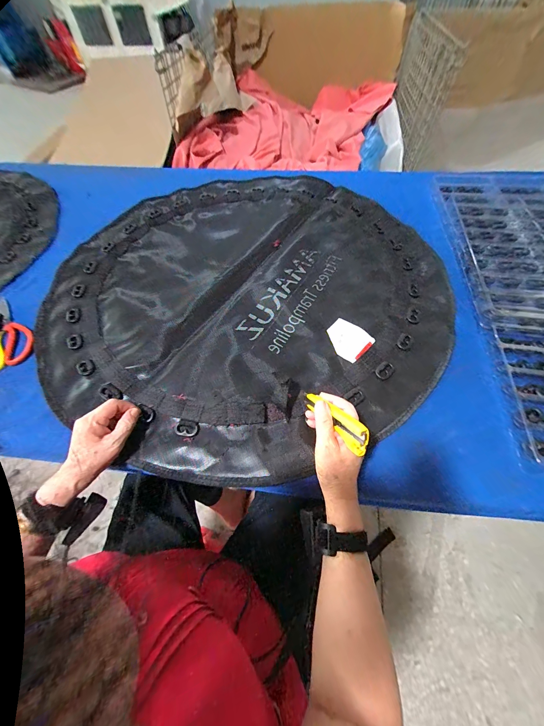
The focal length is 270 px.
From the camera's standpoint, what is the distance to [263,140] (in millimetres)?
1561

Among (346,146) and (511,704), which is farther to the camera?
(346,146)

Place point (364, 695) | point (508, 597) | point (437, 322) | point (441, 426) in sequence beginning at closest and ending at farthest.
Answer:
point (364, 695)
point (441, 426)
point (437, 322)
point (508, 597)

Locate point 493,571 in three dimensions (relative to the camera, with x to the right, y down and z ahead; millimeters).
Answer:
(750, 705, 918)

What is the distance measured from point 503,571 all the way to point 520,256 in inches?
40.04

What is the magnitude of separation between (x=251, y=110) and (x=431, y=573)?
8.010ft

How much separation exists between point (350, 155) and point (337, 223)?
39.98 inches

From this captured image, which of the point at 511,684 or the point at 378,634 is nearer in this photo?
the point at 378,634

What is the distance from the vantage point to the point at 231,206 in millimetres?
812

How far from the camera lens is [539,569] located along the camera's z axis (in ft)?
2.955

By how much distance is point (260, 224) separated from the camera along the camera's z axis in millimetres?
756

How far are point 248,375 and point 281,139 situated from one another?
168.4 centimetres

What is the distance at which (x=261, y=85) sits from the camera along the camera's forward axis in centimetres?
192.7

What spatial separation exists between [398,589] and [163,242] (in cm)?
130.0

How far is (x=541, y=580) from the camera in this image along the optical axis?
0.891m

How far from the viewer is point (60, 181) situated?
92.8 cm

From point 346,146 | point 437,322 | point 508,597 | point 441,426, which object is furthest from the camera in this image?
point 346,146

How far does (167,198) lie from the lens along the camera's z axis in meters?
0.815

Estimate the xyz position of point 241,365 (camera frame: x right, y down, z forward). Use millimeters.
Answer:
(-58, 5, 513)

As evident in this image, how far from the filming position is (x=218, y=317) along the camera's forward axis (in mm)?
566

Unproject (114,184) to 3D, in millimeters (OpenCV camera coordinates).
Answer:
(-548, -618, 941)

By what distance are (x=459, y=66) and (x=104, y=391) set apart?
5.731ft
